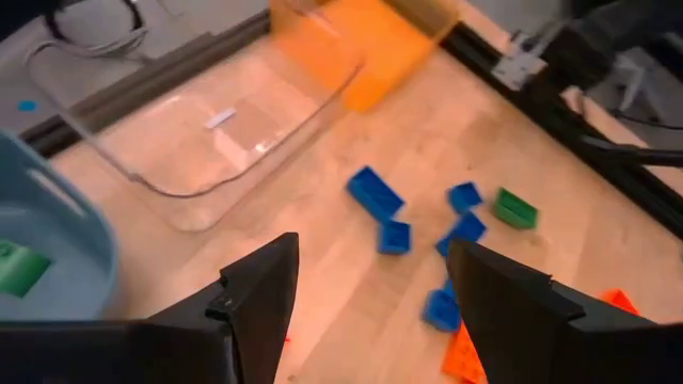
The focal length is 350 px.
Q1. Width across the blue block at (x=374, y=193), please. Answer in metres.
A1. approx. 0.038 m

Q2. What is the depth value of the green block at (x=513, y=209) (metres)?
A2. approx. 0.454 m

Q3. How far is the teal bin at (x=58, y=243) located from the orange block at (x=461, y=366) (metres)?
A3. approx. 0.381 m

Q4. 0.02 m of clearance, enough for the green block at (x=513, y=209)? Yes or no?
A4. no

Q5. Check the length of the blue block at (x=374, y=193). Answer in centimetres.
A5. approx. 6.3 cm

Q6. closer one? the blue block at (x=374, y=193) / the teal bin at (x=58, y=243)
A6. the teal bin

